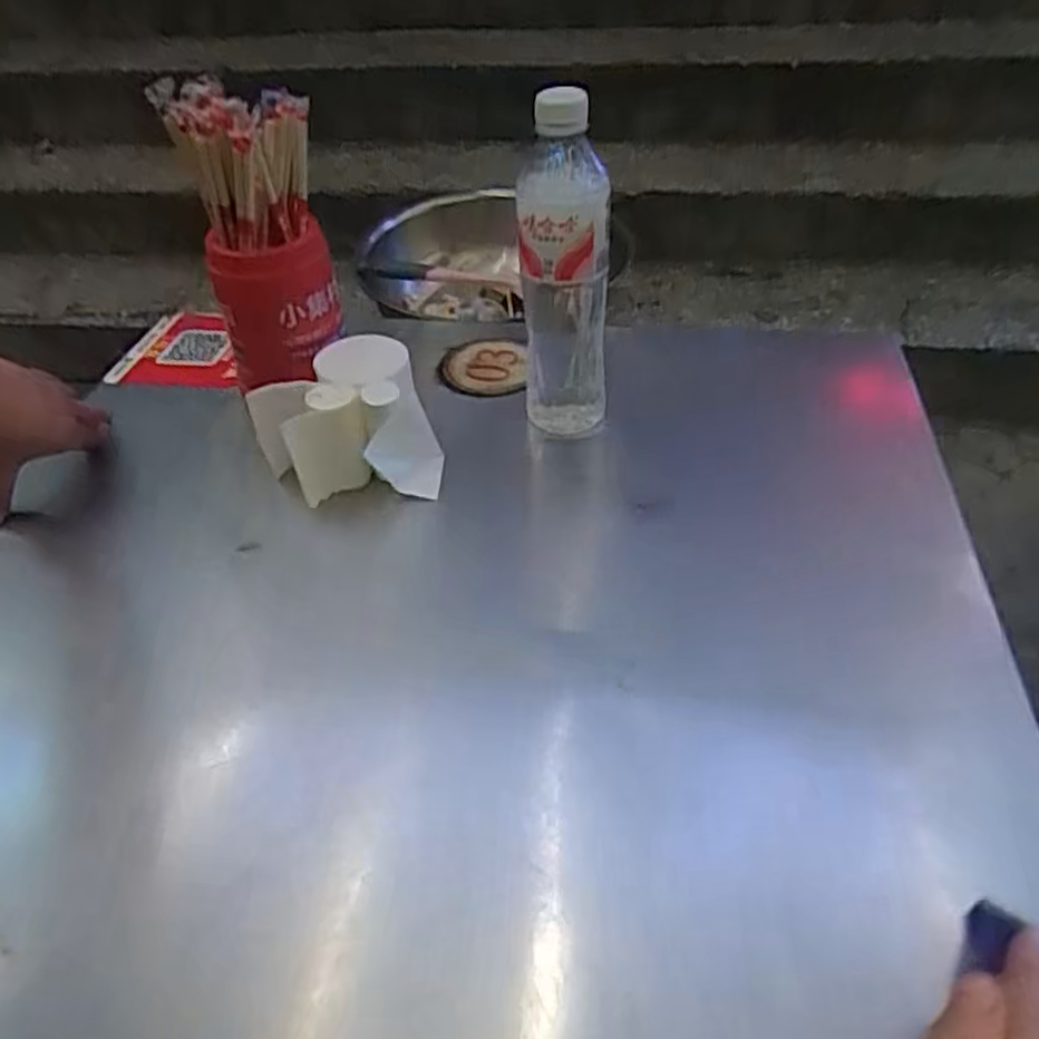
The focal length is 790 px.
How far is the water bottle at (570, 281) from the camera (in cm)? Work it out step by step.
Endpoints: (563, 85), (563, 437)
True size ≈ 23.7 cm
Size in the image = 437 − 85 = 352 px
Distance from the camera = focal length × true size ÷ size in the image = 790 × 23.7 ÷ 352 = 53.2 cm
